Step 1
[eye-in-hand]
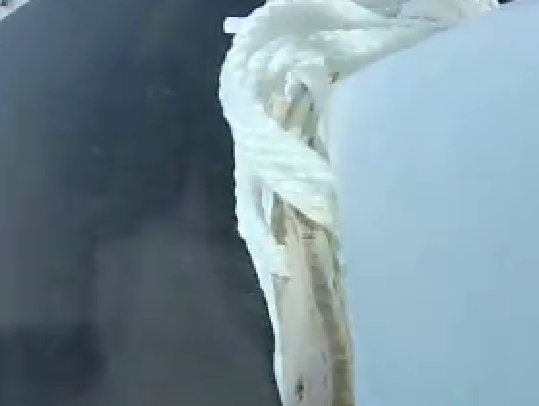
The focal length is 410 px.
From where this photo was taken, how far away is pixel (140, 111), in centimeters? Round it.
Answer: ~21 cm.
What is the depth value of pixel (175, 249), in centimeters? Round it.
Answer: ~18 cm.
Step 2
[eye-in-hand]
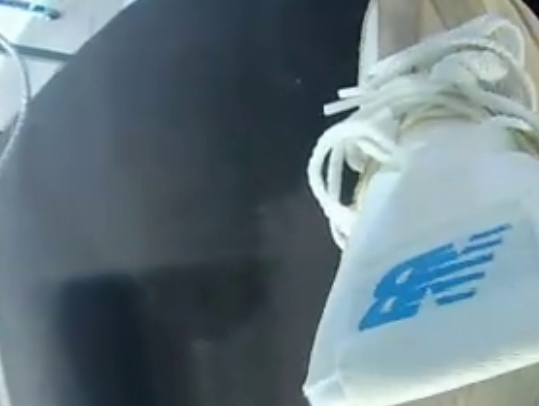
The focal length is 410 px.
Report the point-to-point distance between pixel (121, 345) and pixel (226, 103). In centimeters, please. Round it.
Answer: ~26 cm.
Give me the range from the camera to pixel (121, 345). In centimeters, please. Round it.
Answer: ~39 cm.
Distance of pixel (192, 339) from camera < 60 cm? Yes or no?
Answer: Yes.
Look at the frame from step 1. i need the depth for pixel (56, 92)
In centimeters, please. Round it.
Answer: ~25 cm.
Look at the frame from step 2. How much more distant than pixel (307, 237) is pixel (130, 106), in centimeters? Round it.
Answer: ~13 cm.
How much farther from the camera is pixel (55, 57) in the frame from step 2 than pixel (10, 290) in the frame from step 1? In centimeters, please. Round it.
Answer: 111 cm.
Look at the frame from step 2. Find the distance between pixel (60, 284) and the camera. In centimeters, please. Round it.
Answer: ~48 cm.
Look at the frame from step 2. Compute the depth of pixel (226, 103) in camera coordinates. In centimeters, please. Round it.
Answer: ~30 cm.
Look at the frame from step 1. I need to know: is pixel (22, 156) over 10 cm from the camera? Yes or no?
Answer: Yes.
